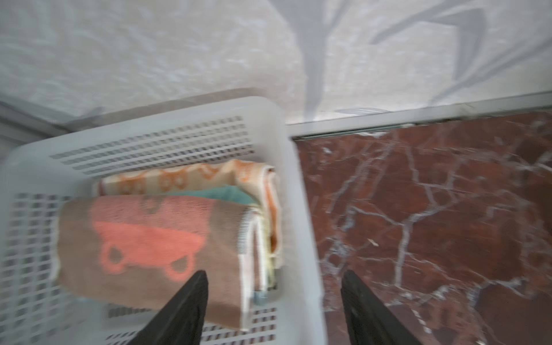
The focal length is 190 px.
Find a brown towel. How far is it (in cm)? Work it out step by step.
Position in the image: (135, 243)
Edge pixels: (149, 307), (165, 196)
Span in the image = sqrt((165 - 149)^2 + (307 - 196)^2) = 112 px
Actual span ≈ 12.5 cm
Distance = focal length * actual span / span in the image = 190 * 12.5 / 112 = 21.2 cm
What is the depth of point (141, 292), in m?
0.231
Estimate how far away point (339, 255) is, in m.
0.275
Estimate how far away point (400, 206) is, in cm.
28.2
